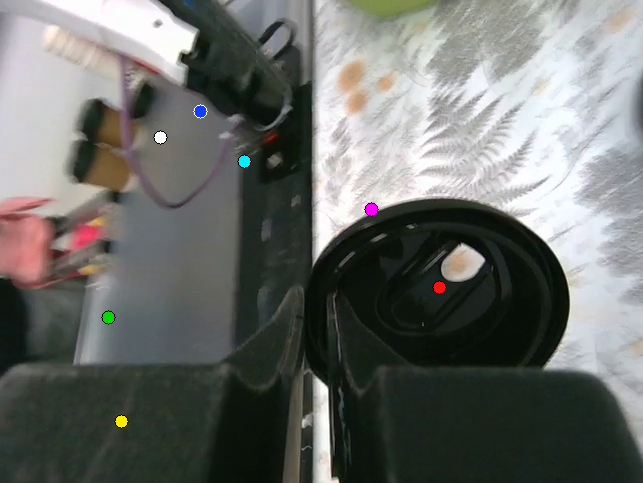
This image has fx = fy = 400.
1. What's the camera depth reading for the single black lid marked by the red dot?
14.7cm.
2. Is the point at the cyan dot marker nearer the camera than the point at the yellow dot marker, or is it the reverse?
The point at the yellow dot marker.
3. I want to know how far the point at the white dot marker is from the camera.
75.6cm.
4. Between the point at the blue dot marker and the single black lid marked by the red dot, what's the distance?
63.9cm.
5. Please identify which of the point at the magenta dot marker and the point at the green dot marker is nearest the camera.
The point at the magenta dot marker.
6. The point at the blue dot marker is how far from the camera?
67.9cm.
